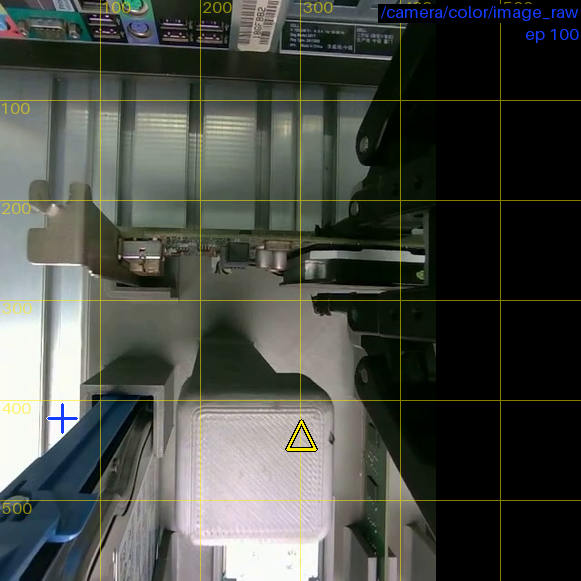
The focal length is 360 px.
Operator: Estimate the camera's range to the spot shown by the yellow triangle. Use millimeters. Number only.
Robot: 62
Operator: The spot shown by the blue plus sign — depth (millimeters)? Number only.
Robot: 205
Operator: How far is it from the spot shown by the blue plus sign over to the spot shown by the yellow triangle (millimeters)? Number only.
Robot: 185
